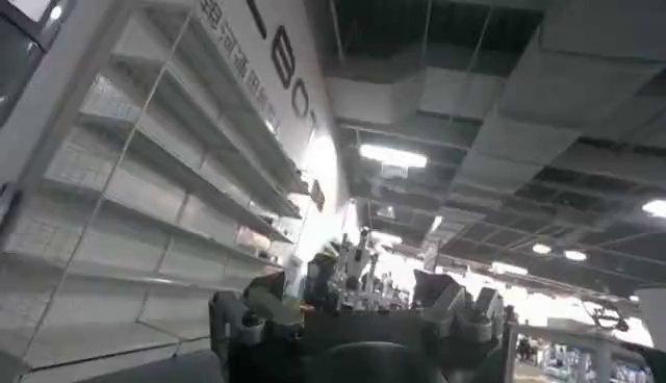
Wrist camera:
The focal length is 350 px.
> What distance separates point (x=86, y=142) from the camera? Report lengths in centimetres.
Approx. 155.3 centimetres.
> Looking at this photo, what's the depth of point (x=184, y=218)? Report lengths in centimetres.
Approx. 253.6 centimetres.
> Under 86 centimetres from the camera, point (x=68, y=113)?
No.
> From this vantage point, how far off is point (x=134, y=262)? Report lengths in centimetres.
Approx. 208.7 centimetres.
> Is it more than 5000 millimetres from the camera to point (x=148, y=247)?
No.
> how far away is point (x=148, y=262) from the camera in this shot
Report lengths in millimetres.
Approx. 2213 millimetres.
